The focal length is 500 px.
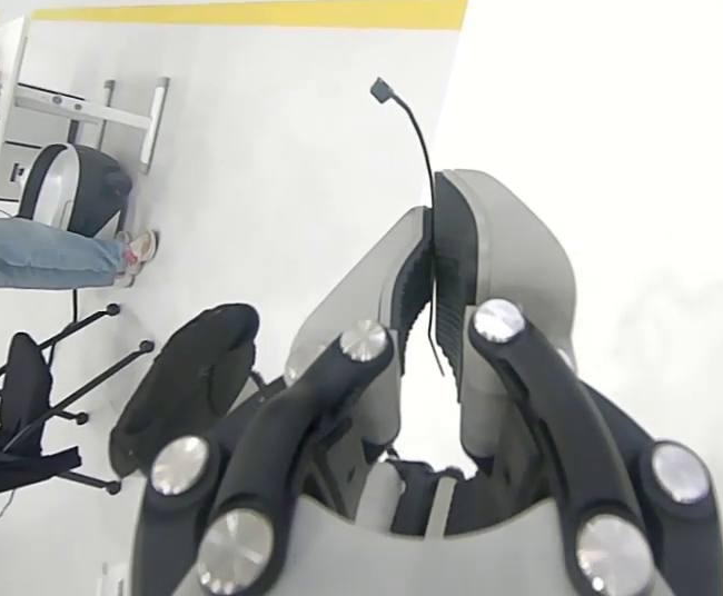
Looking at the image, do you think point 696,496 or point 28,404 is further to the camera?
point 28,404

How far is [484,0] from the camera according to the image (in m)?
0.428

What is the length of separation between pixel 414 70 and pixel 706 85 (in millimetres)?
1188

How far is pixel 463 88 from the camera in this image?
450 mm

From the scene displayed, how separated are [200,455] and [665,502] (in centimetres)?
6.5

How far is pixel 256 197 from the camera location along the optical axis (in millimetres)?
1924

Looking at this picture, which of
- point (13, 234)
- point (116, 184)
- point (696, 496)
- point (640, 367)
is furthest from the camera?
point (116, 184)

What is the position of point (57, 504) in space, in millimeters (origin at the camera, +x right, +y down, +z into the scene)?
(-1517, 992, 3059)

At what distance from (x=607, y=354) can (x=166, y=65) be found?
2.749 metres

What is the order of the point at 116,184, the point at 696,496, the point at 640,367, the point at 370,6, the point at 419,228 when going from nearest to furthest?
the point at 696,496 < the point at 419,228 < the point at 640,367 < the point at 370,6 < the point at 116,184

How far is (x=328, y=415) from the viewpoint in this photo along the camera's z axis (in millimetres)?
82

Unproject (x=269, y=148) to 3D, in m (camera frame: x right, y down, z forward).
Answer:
(-0.338, -0.578, 1.865)

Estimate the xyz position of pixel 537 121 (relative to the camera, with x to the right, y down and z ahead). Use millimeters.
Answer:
(154, -154, 395)

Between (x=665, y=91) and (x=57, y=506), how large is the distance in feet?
11.299

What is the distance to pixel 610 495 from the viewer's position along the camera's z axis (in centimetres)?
6.6

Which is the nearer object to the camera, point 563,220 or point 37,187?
point 563,220

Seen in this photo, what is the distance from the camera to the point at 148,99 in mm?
2622

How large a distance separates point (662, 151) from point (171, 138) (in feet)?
8.143

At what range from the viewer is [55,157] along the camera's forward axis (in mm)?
2627

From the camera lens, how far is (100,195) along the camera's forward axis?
2602mm

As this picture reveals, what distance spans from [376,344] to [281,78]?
195.9 centimetres

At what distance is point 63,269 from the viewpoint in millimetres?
2349

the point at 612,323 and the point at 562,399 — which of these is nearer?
the point at 562,399
